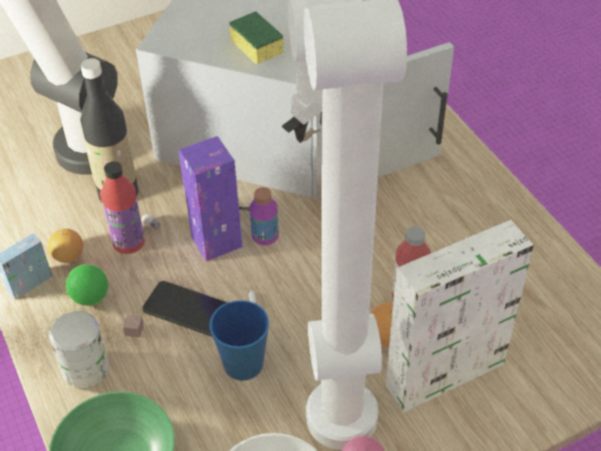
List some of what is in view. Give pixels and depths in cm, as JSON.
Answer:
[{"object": "phone", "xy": [182, 306], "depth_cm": 163.0}, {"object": "can", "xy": [79, 349], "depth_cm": 145.7}]

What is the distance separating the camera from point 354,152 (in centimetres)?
103.7

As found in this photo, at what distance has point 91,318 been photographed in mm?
1490

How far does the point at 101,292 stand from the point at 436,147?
2.242 ft

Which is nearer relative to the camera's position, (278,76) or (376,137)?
(376,137)

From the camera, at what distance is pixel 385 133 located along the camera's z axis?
175.8 centimetres

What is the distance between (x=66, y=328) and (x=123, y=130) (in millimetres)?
387

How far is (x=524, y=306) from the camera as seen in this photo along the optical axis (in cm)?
163.1

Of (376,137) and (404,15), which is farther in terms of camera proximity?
(404,15)

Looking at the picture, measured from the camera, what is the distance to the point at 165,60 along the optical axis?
1.68 m

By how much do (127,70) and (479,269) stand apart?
40.85 inches

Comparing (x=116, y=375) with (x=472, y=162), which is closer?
(x=116, y=375)

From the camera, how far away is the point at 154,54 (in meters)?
1.68

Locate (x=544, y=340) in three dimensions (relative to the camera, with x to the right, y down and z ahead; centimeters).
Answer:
(39.6, 18.7, 158.5)

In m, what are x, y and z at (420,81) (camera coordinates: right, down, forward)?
(0.209, -0.252, 1.704)

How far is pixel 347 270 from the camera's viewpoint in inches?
46.41

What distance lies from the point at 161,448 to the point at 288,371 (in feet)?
0.78

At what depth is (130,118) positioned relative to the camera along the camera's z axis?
1.96 meters
